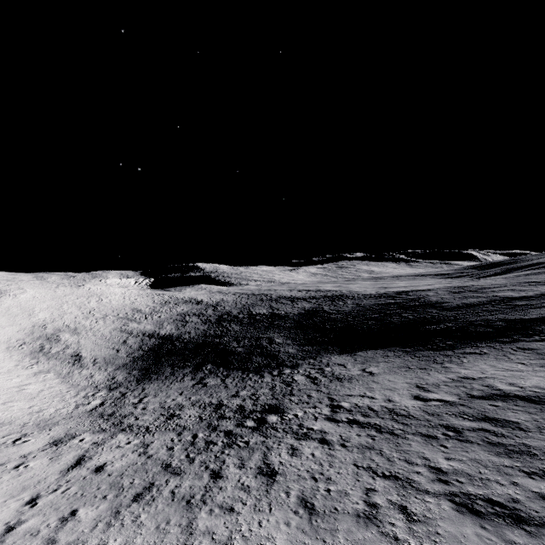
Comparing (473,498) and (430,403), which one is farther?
(430,403)

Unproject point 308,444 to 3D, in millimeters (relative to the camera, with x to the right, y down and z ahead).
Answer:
(1617, 7664, 12172)

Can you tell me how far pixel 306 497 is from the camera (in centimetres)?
827

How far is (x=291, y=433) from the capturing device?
1376 centimetres

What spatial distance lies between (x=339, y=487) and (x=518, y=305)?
36.8m

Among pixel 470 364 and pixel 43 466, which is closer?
pixel 43 466

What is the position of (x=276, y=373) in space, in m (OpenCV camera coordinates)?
(0.41, 10.82, 29.22)

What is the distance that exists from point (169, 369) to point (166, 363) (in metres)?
3.67

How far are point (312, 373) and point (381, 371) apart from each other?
22.1 feet

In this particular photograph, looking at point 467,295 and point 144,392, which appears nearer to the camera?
point 144,392

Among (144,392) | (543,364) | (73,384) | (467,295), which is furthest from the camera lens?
(467,295)

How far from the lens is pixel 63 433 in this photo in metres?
20.2

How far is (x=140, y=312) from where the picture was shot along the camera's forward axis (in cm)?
7075

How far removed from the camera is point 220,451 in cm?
1301

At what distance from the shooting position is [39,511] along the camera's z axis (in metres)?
9.72

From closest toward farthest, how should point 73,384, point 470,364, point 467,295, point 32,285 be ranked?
point 470,364 < point 73,384 < point 467,295 < point 32,285

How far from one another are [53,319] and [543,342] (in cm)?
7662

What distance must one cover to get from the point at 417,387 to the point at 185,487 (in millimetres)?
14231

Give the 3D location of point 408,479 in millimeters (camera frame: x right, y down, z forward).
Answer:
(4155, 6343, 8336)

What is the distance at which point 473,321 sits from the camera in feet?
99.7

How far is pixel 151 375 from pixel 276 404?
2572 centimetres

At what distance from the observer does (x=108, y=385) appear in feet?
119

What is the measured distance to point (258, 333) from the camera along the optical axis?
49.6 meters
